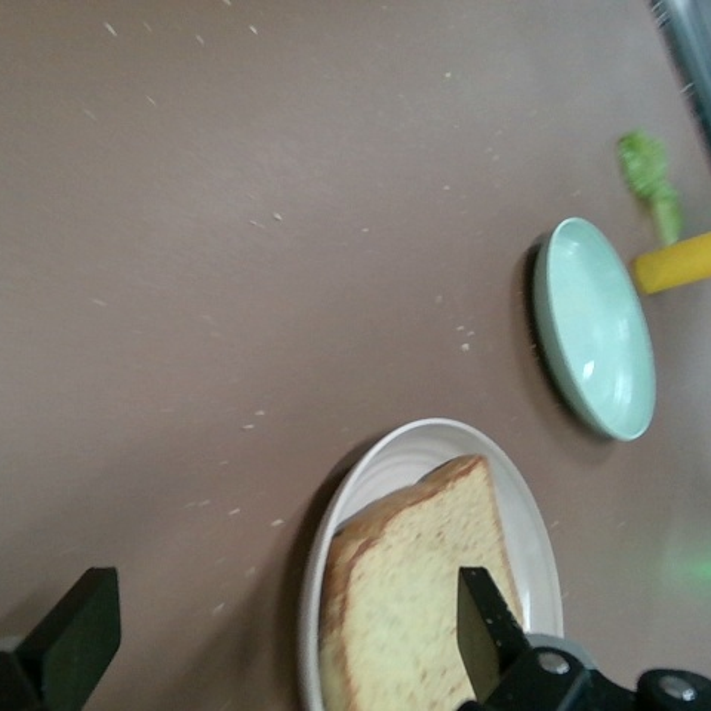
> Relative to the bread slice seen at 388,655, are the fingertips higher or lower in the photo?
higher
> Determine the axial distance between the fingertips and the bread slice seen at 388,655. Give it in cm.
around 9.1 centimeters
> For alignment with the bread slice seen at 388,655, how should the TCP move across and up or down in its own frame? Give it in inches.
right by 1.5 inches, down by 3.2 inches
